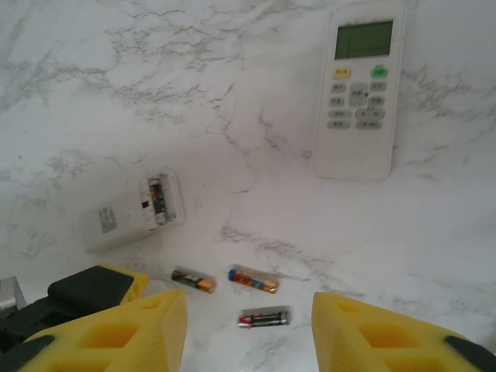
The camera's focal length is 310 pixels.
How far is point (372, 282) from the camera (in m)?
0.215
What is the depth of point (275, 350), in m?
0.239
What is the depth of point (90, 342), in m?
0.066
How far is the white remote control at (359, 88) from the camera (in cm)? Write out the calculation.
Physical size: about 5.3 cm
Edge pixels: (323, 84), (397, 93)
Size in pixels = sqrt((397 - 323)^2 + (93 - 84)^2) = 75 px
Distance from the camera = focal length * physical size / size in pixels = 310 * 5.3 / 75 = 21.9 cm
